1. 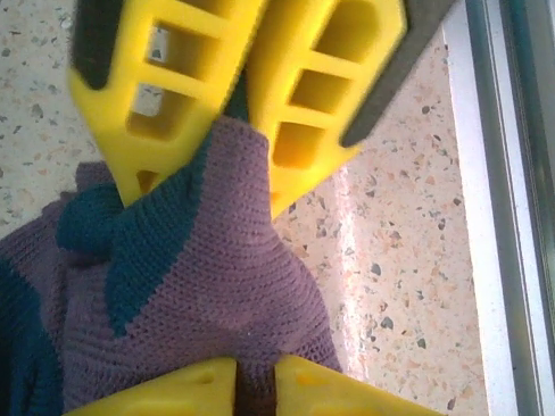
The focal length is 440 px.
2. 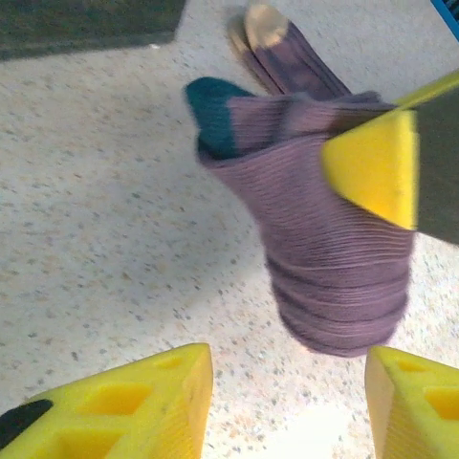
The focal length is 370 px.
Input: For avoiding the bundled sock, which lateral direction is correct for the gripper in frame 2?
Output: left
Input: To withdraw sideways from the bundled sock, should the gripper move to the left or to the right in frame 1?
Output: right
